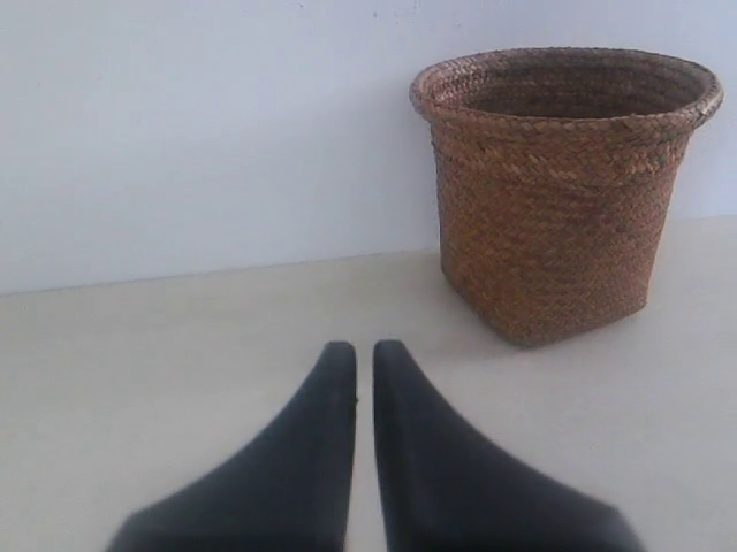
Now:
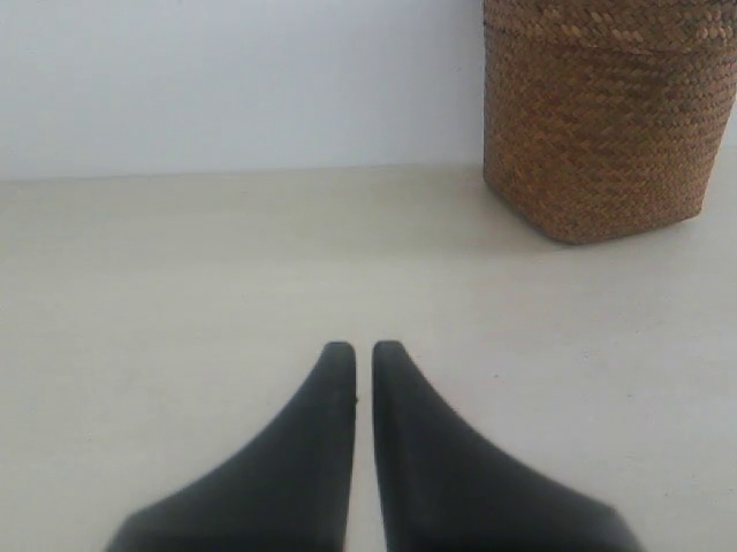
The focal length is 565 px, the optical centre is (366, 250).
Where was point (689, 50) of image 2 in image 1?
[620, 184]
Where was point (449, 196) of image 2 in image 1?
[410, 293]
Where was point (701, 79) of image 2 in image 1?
[634, 205]
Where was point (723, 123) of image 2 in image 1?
[658, 233]
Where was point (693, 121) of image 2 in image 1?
[630, 238]
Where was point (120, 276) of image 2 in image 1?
[85, 415]
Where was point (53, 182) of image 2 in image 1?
[12, 298]
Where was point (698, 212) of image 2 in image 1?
[643, 306]
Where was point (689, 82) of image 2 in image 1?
[623, 208]
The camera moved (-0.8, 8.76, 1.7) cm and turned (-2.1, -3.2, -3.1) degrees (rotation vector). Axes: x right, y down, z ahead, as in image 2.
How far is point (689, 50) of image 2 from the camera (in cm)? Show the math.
In image 1: (620, 184)
Lens distortion: small
Corrected for the turn = (620, 184) rotated by (2.1, 3.2, 3.1) degrees = (664, 176)
Shift in y = 176 − 50 = 126 px
Pixels from centre = 176 − 250 = -74 px
Depth = (focal length × move down − pixels from centre × move ahead) / shift = (565 × 8.76 − (-74) × 1.7) / 126 = (4949.4 − (-125.8)) / 126 = 5075.2 / 126 = 40.3 cm
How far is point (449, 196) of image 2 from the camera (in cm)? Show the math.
In image 1: (410, 293)
Lens distortion: small
Corrected for the turn = (410, 293) rotated by (2.1, 3.2, 3.1) degrees = (440, 276)
Shift in y = 276 − 196 = 80 px
Pixels from centre = 276 − 250 = 26 px
Depth = (focal length × move down − pixels from centre × move ahead) / shift = (565 × 8.76 − 26 × 1.7) / 80 = (4949.4 − 44.2) / 80 = 4905.2 / 80 = 61.3 cm
